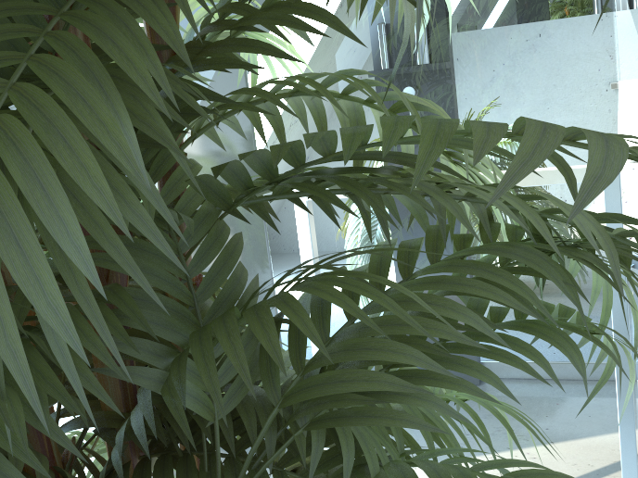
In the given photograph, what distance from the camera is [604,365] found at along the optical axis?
1.68 metres

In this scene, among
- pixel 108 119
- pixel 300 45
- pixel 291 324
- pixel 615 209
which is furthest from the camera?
pixel 300 45

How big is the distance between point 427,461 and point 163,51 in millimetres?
353

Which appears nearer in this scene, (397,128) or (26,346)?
(397,128)

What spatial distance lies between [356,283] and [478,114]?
1257 mm

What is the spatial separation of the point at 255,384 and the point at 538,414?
1.21 metres

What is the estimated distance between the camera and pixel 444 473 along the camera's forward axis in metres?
0.55

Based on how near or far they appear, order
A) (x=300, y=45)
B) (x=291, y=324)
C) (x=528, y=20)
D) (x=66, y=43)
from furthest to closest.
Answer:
(x=300, y=45) → (x=528, y=20) → (x=291, y=324) → (x=66, y=43)

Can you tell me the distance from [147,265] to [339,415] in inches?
6.4

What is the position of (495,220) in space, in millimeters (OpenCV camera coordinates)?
(362, -39, 1688)

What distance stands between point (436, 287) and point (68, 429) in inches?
11.3

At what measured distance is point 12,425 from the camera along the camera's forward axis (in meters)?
0.40

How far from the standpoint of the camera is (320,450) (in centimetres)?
57

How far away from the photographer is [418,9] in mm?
215

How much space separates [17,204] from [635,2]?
2.37m

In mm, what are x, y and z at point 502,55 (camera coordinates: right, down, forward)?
(360, -362, 1609)

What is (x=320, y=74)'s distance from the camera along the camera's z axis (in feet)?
2.11

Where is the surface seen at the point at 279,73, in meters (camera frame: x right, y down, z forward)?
(-0.09, -0.36, 1.77)

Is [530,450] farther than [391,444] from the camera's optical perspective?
Yes

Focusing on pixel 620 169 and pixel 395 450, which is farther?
pixel 395 450

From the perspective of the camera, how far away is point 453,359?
1.91 feet

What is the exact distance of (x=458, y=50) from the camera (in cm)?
163

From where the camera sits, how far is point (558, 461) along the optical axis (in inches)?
69.3
